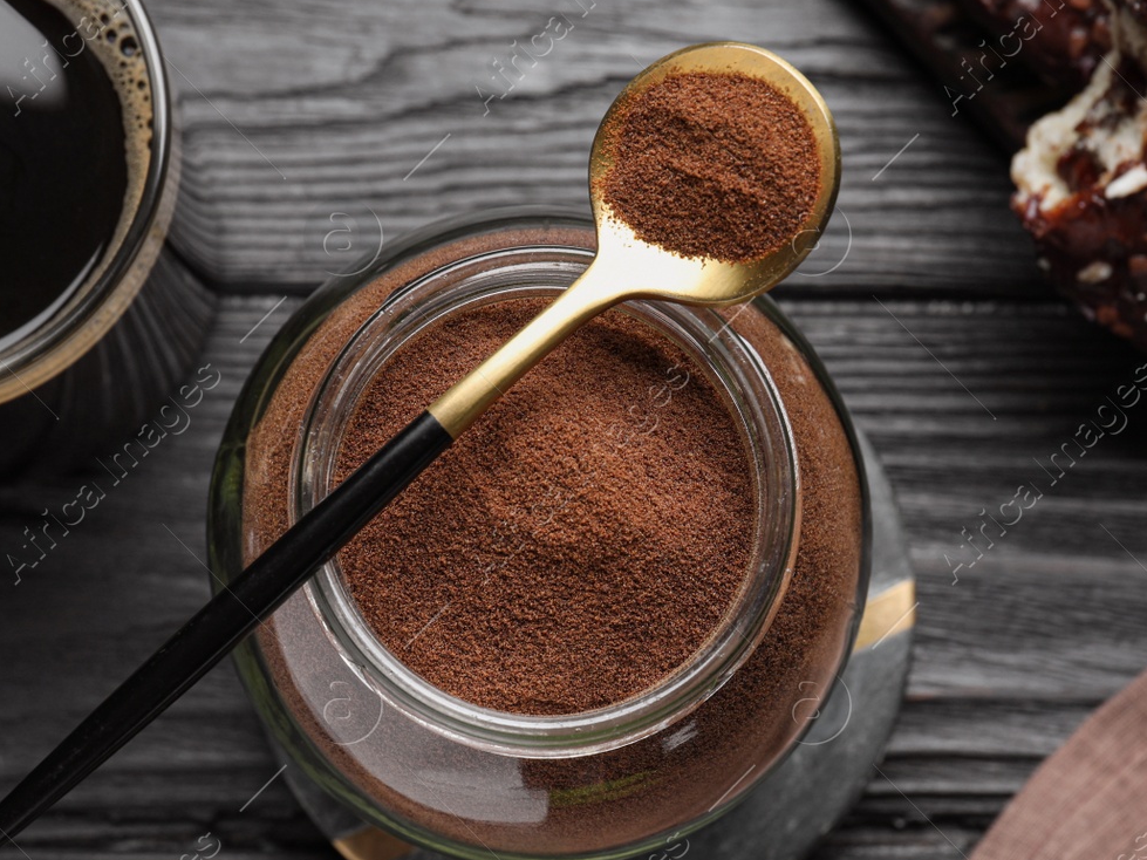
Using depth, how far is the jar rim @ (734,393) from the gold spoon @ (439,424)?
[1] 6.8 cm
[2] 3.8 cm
2
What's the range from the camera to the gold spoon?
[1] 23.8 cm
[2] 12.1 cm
1
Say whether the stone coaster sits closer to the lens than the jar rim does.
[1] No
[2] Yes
1
